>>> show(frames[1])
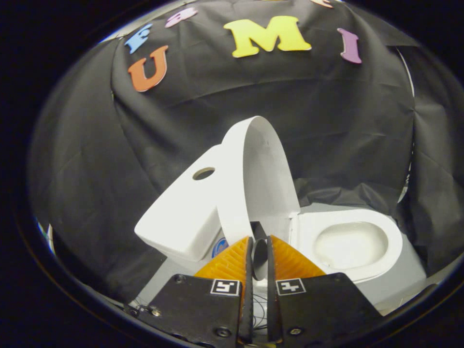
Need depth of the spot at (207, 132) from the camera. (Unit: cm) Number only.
88.6
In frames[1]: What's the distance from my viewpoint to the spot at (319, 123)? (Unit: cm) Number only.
75.6
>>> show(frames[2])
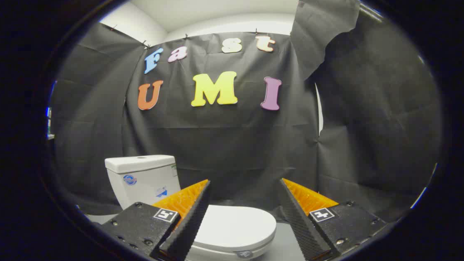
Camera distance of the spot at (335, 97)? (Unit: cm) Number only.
60.2
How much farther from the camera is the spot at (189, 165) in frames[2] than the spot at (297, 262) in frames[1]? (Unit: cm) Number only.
101.0
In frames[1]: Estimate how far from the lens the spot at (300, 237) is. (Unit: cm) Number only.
40.4
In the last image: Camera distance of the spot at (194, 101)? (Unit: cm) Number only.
106.4
